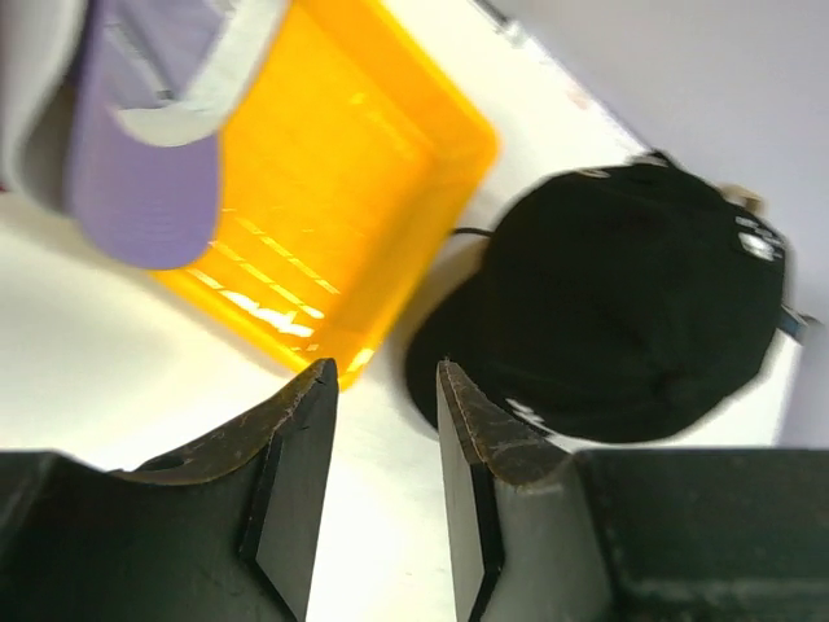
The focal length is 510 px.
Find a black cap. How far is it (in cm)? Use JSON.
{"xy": [623, 311], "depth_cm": 26.3}
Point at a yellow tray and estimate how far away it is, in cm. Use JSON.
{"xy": [356, 162], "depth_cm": 41.7}
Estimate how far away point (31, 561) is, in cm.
3.5
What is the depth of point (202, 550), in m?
0.056
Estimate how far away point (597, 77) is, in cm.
53.0
